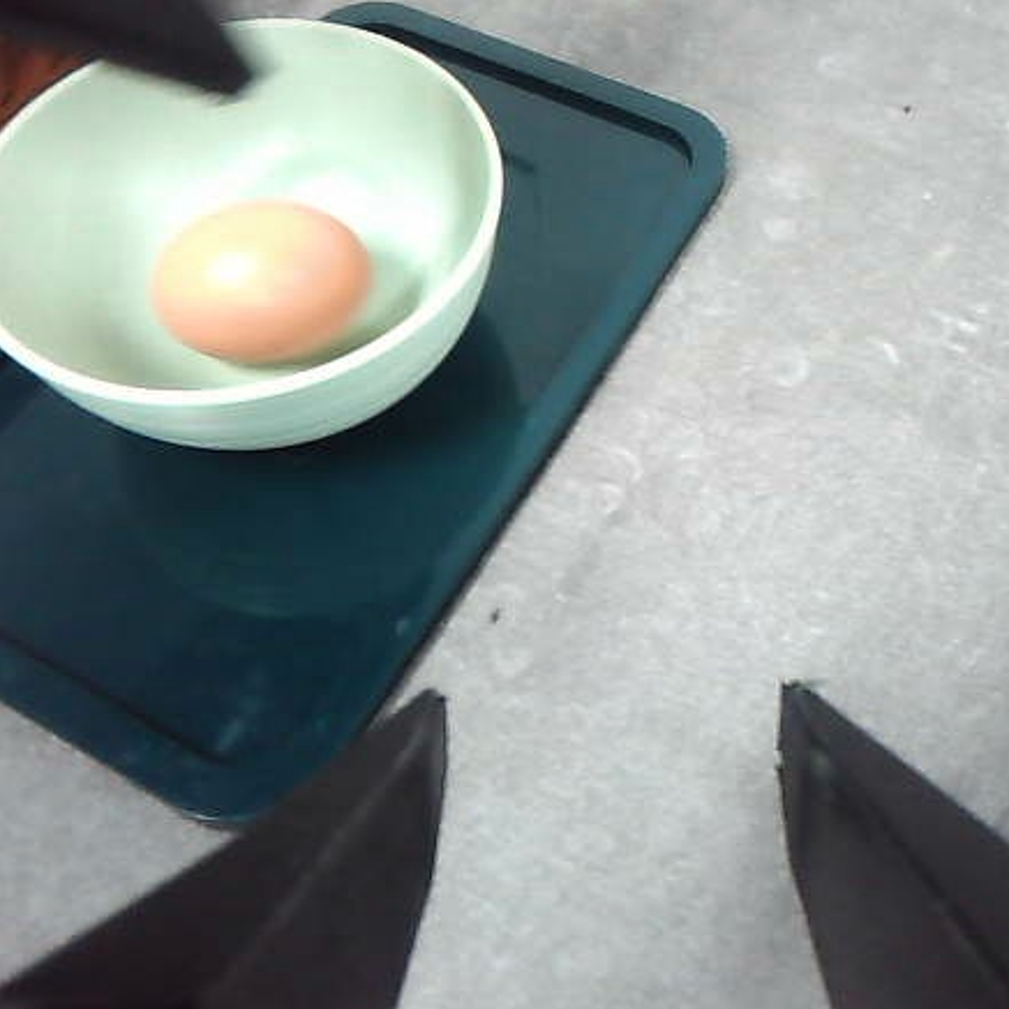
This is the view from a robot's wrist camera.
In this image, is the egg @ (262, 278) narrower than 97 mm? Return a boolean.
true
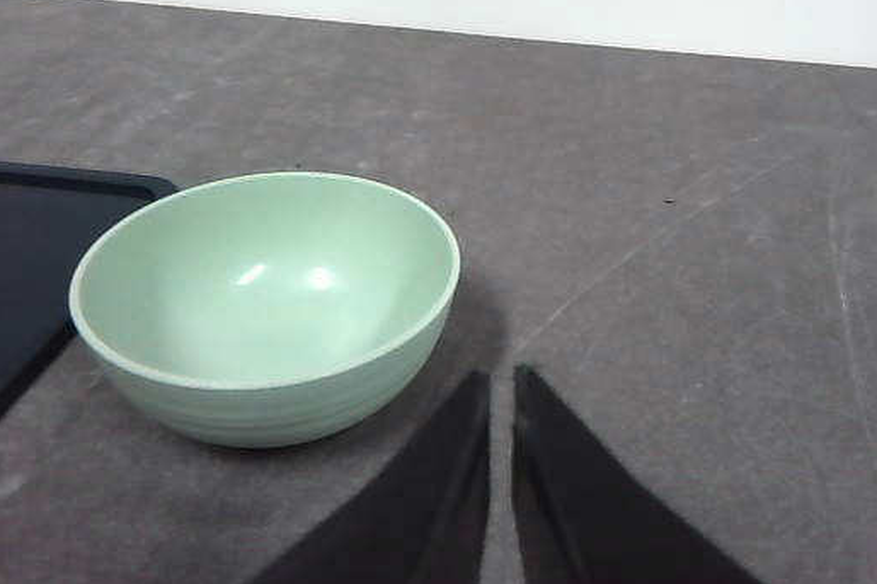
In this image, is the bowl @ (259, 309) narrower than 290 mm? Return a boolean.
true
